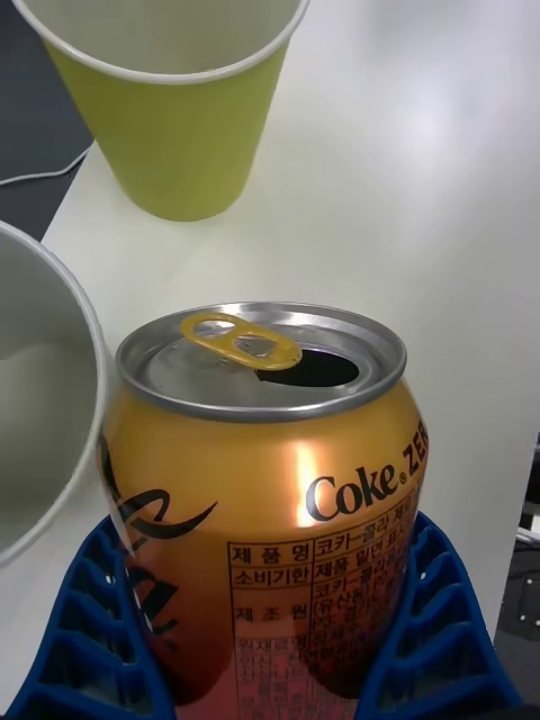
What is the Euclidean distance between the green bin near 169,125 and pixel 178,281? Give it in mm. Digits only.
193
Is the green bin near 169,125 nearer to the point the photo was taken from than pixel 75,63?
nope
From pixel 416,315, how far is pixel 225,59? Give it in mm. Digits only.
347
